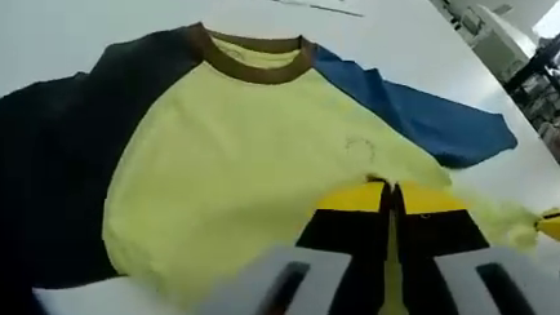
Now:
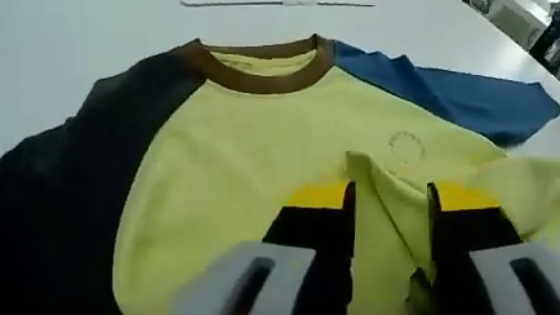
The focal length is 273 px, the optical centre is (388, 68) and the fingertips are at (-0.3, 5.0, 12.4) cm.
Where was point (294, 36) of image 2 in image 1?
[282, 34]
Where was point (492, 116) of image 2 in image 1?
[444, 138]
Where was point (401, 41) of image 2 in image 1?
[378, 55]
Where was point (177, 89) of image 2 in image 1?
[177, 65]
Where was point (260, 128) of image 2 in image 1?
[241, 112]
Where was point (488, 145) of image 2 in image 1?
[433, 163]
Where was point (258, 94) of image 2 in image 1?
[244, 81]
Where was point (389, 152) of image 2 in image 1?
[344, 153]
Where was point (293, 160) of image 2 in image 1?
[265, 144]
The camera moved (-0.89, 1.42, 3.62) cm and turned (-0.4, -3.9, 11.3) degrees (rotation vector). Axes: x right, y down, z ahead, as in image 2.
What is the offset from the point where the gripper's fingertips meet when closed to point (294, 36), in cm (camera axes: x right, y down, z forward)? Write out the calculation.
Same point in image 1: (282, 34)
Lens distortion: small
Without the rotation = (282, 34) rotated by (0.4, 3.9, -11.3) degrees = (298, 52)
Shift in y = 52 - 36 = 16 px
Pixels from centre = 52 - 68 = -16 px
Depth = (focal length * move down - pixels from centre * move ahead) / shift = (273 * 1.42 - (-16) * 3.62) / 16 = (387.66 - (-57.92)) / 16 = 445.58 / 16 = 27.8 cm
Right of the camera ≈ -10.0 cm
Down from the camera ≈ -3.4 cm
From the fingertips = (right, down, depth) - fingertips = (-10.0, -3.4, 27.8) - (-0.3, 5.0, 12.4) = (-9.7, -8.4, 15.4) cm
Between the fingers? no
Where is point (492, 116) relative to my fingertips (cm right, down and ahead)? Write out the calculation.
Same point in image 1: (444, 138)
Lens distortion: too large to triangulate
Estimated depth ≈ 31.5 cm
Right of the camera ≈ 12.8 cm
Down from the camera ≈ 5.9 cm
From the fingertips = (right, down, depth) - fingertips = (12.8, 5.9, 31.5) - (-0.3, 5.0, 12.4) = (13.1, 0.9, 19.1) cm
Between the fingers? no
